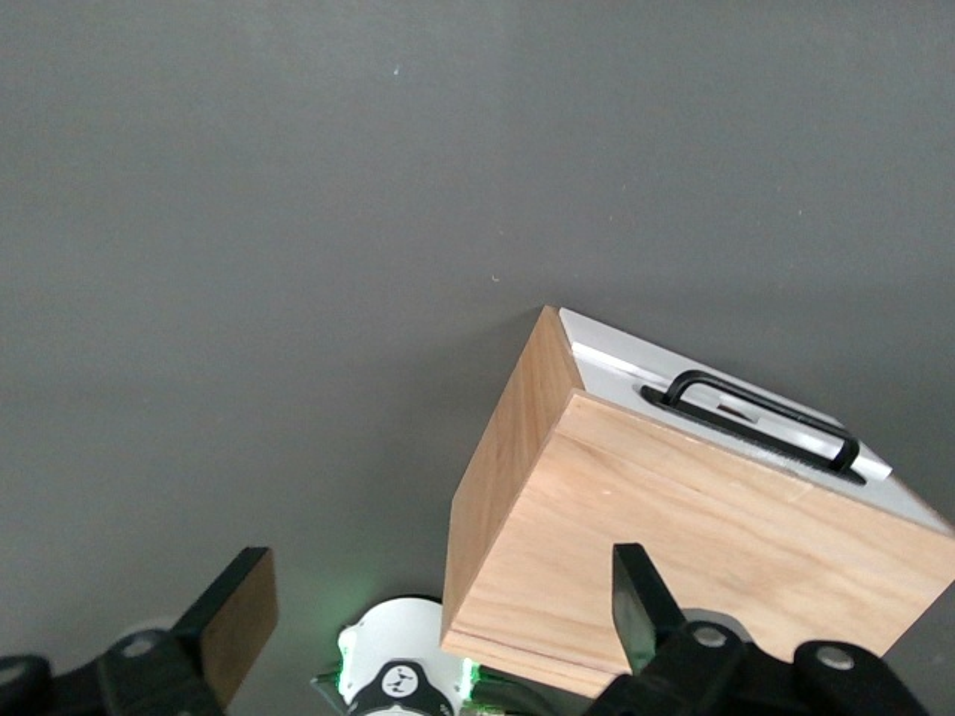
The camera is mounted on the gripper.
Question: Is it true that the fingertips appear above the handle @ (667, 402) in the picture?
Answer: no

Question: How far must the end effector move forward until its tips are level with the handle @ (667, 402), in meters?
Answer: 0.279 m

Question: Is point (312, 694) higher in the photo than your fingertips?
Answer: no

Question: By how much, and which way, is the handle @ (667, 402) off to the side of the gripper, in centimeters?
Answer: 15.2 cm right

